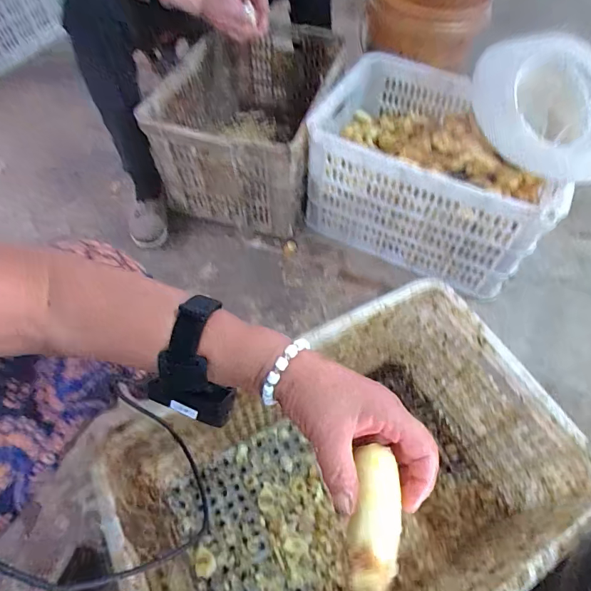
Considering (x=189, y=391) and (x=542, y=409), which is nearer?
(x=189, y=391)

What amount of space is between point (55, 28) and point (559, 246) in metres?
1.665

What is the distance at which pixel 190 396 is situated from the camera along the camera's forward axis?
343 mm

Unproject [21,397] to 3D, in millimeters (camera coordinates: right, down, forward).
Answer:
(-257, 96, 395)

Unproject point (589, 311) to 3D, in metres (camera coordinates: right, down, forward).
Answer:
(0.690, 0.037, 0.920)

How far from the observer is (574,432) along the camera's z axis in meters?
0.484

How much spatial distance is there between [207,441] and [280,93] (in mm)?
1010

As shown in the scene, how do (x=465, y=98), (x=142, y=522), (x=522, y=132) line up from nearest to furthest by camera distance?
(x=142, y=522)
(x=522, y=132)
(x=465, y=98)

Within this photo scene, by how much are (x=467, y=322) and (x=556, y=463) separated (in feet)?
0.709

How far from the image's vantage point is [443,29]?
3.443 feet

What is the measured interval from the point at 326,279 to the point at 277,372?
68.4cm

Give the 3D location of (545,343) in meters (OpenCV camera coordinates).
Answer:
(0.561, 0.108, 0.883)

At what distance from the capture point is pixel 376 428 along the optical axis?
0.277 m

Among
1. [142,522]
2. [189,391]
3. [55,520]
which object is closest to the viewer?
[189,391]

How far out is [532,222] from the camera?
2.414 feet

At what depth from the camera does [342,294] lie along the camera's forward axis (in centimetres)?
95.4

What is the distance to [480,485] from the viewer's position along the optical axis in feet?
2.292

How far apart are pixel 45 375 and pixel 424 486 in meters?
0.353

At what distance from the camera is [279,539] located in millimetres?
650

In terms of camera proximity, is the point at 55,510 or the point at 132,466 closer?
the point at 132,466

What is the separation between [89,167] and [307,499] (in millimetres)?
935

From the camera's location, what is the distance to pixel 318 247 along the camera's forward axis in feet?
3.347

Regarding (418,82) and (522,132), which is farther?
(418,82)
